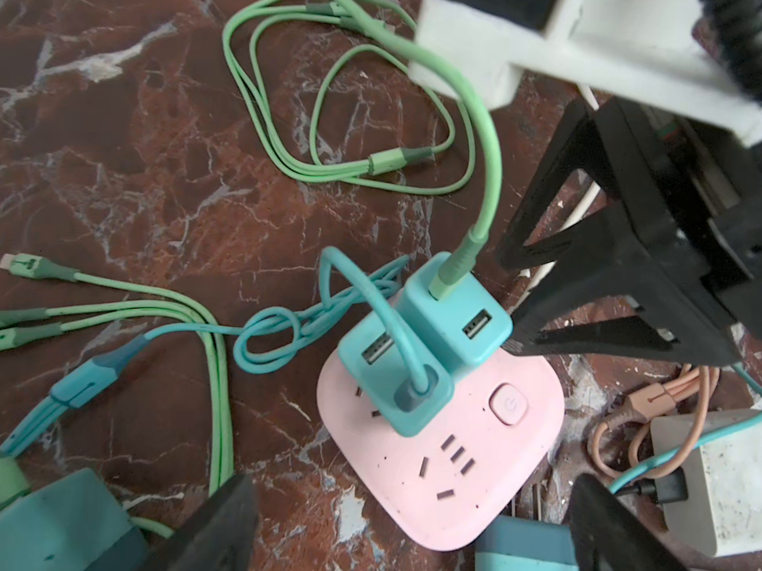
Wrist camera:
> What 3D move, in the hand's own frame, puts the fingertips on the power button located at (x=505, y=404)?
Right: 4.4 centimetres, down: 4.4 centimetres, forward: 7.4 centimetres
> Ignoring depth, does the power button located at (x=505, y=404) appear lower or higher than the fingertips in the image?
Higher
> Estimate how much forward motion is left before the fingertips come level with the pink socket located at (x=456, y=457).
5.8 centimetres
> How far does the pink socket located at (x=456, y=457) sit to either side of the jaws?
Right: 2.0 centimetres
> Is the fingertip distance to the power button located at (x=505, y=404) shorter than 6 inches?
Yes
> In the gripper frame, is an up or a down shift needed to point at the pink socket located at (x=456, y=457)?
Down
